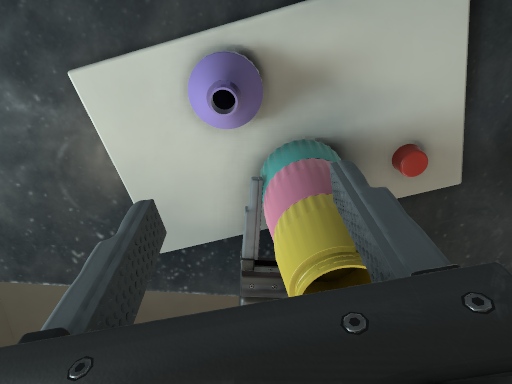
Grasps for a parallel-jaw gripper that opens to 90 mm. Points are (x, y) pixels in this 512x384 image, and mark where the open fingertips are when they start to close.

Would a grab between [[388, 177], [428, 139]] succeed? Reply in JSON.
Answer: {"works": true}

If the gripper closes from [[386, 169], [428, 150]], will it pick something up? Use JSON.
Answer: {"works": true}

